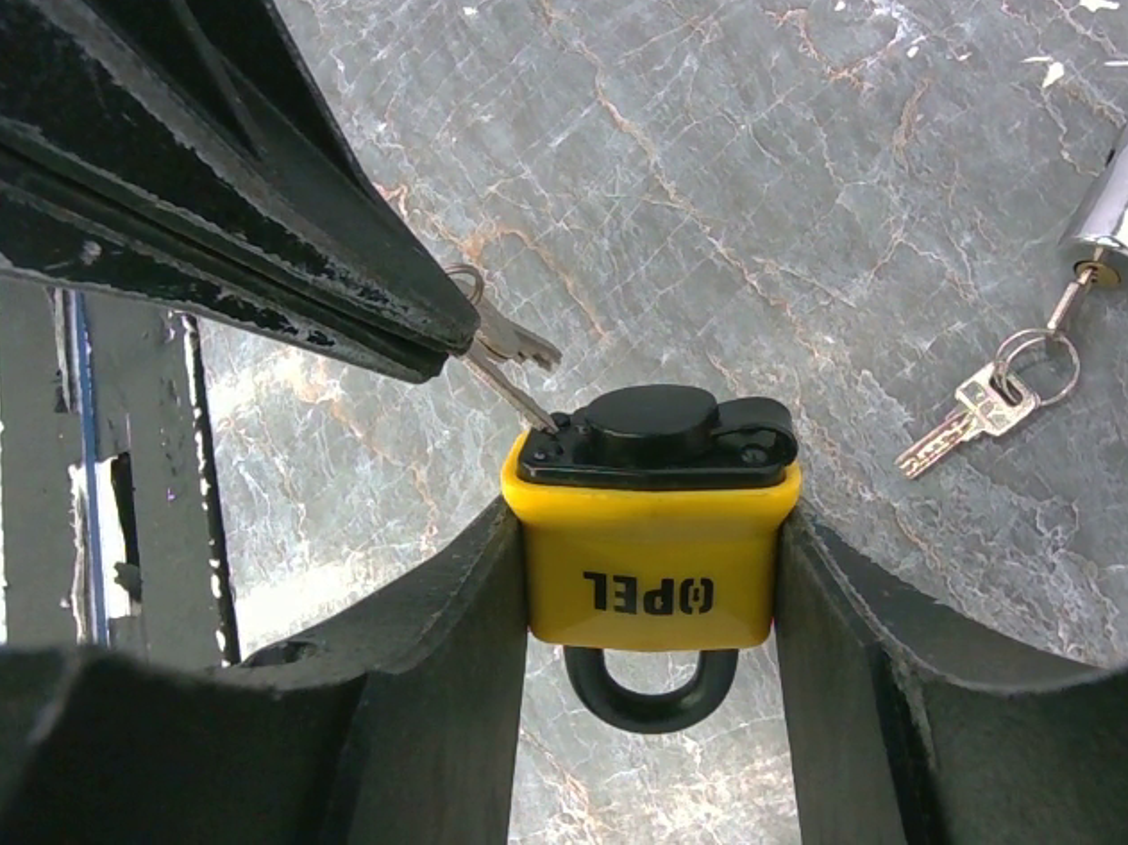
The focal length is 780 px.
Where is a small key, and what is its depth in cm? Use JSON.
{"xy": [985, 415], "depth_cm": 21.1}
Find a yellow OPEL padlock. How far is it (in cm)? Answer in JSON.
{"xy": [653, 492], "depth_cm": 12.4}
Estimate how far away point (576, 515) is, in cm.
12.5
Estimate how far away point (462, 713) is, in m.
0.088
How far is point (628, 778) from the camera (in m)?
0.227
